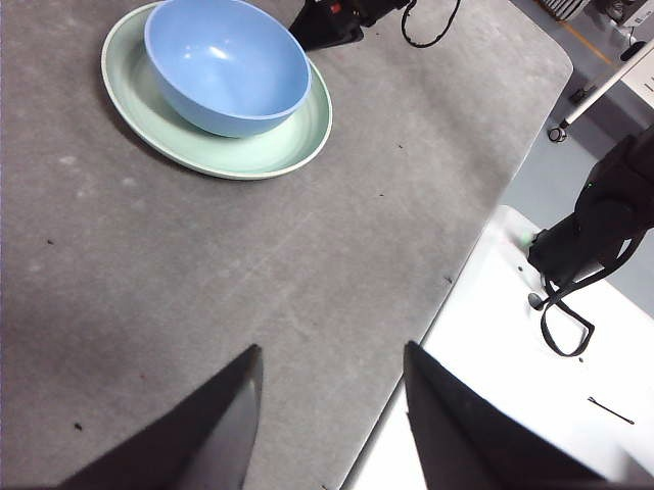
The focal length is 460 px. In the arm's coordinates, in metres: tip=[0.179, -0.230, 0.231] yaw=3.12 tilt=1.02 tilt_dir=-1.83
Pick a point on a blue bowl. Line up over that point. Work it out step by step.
Blue bowl: at (232, 70)
Going straight down, the gripper lands at: (215, 481)
Error right in the picture ≈ -0.038 m (as if seen from straight overhead; perspective puts the point's pixel right of the landing spot)
Error up in the picture ≈ 0.344 m
Picture right, in the arm's axes = (cos(yaw), sin(yaw)) = (cos(3.12), sin(3.12)) = (-1.000, 0.022)
Picture up, in the arm's axes = (-sin(yaw), cos(yaw)) = (-0.022, -1.000)
Move = error right × picture right + error up × picture up = -0.038 × (-1.000, 0.022) + 0.344 × (-0.022, -1.000) = (0.030, -0.345) m
Goal = tip + move = (0.179, -0.230) + (0.030, -0.345) = (0.209, -0.575) m
Distance to move = √(0.030² + (-0.345)²) = 0.346 m
Already lined up (within 0.02 m)? 0.346 ≥ 0.02, so no
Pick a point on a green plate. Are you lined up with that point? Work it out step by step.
Green plate: at (273, 153)
Going straight down, the gripper lands at: (215, 481)
Error right in the picture ≈ 0.011 m
Error up in the picture ≈ 0.267 m
Picture right, in the arm's axes = (cos(yaw), sin(yaw)) = (cos(3.12), sin(3.12)) = (-1.000, 0.022)
Picture up, in the arm's axes = (-sin(yaw), cos(yaw)) = (-0.022, -1.000)
Move = error right × picture right + error up × picture up = 0.011 × (-1.000, 0.022) + 0.267 × (-0.022, -1.000) = (-0.017, -0.267) m
Goal = tip + move = (0.179, -0.230) + (-0.017, -0.267) = (0.162, -0.497) m
Distance to move = √((-0.017)² + (-0.267)²) = 0.268 m
Lined up (within 0.02 m)? 0.268 ≥ 0.02, so no
